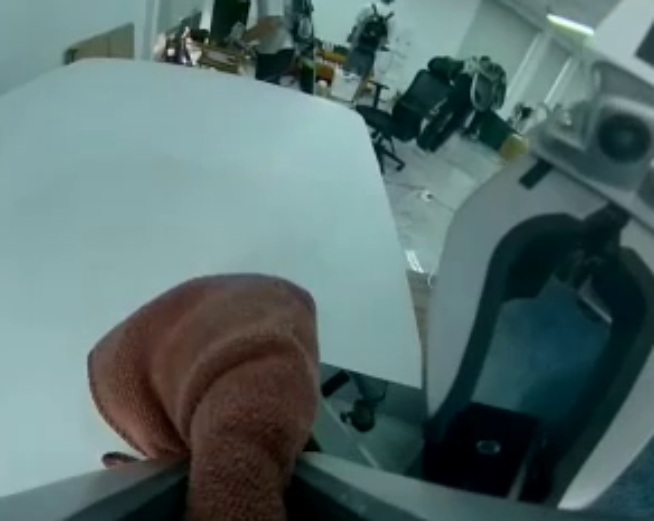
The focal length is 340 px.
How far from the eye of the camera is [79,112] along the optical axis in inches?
14.17

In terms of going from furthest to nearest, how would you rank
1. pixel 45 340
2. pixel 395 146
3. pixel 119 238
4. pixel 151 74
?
pixel 395 146 > pixel 151 74 > pixel 119 238 > pixel 45 340

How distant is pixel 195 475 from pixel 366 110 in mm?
3547

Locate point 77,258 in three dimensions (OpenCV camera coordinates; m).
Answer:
(-0.184, -0.005, 0.208)

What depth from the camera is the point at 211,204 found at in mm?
312

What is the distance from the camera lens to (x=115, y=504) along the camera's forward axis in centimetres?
5.6

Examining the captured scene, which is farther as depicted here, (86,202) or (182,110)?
(182,110)

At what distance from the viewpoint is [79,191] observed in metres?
0.258

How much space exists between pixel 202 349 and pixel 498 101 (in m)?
4.323

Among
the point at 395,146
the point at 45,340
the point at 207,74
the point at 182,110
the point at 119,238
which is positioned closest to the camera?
the point at 45,340

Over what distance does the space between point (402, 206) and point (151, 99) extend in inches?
94.33

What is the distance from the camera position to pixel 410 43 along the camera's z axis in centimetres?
360.5

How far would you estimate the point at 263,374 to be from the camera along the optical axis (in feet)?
0.328

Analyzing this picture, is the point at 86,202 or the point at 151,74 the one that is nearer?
the point at 86,202

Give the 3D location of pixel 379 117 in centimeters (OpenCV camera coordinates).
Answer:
(54.3, -137.9, 327.9)

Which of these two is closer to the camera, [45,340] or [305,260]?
[45,340]

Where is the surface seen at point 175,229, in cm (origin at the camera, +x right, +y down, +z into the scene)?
(-12.8, -2.9, 27.0)

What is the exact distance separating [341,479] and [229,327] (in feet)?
0.201

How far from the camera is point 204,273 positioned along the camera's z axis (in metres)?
0.246

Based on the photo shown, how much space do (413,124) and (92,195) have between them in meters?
3.504

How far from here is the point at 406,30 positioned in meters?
3.530

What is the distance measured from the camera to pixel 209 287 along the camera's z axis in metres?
0.127

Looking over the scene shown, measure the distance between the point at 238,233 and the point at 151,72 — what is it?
482 mm
